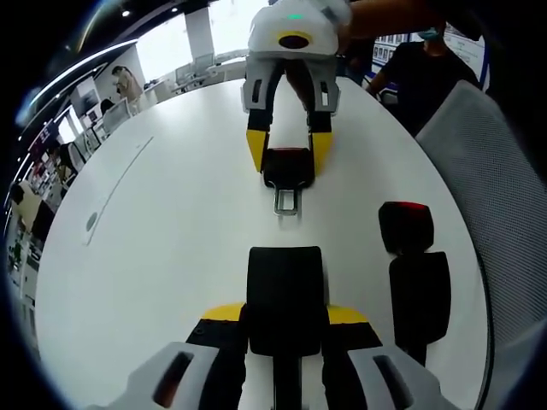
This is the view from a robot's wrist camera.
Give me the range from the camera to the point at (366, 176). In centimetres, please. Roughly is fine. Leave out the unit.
20
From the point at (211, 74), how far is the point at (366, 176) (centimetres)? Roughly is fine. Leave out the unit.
430
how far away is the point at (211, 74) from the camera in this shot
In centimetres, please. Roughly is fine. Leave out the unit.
276
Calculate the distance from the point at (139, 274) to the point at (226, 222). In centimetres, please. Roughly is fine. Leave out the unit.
12
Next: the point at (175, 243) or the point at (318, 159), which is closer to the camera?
point at (175, 243)
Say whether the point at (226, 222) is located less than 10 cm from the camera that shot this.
nope
